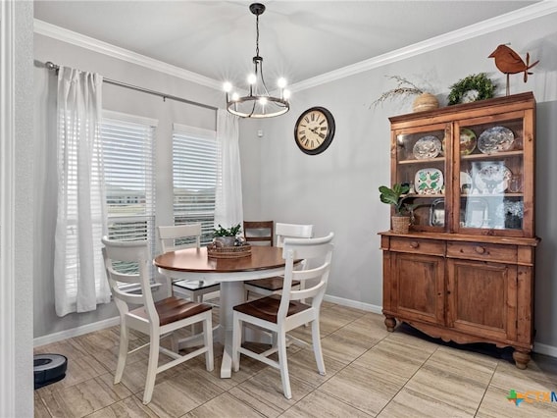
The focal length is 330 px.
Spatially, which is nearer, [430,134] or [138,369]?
[138,369]

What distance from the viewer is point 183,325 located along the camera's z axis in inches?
88.5

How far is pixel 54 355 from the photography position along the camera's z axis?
2460 millimetres

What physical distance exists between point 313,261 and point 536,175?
2.47 metres

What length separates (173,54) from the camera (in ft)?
11.4

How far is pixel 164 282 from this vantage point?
3722 millimetres

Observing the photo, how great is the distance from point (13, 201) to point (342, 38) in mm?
3071

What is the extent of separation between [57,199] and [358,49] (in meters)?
3.26

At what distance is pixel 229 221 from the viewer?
431 centimetres

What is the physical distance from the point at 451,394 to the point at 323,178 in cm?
265

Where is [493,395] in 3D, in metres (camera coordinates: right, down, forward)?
(1.41, 1.22, 2.16)

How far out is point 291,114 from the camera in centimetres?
449

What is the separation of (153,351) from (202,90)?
10.4 feet

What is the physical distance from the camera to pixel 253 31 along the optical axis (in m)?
3.03

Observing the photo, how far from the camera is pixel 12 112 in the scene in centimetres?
102

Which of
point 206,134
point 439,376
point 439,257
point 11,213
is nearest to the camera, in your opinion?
point 11,213

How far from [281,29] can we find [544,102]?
230 centimetres

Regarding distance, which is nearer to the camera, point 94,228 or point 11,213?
point 11,213

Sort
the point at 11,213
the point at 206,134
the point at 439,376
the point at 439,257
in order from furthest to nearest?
1. the point at 206,134
2. the point at 439,257
3. the point at 439,376
4. the point at 11,213

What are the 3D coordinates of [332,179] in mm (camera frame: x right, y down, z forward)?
(674, -373, 4082)

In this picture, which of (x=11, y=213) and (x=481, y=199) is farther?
(x=481, y=199)

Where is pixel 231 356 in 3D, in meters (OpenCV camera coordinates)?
(-0.34, 1.08, 2.41)

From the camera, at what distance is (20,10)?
3.42 ft
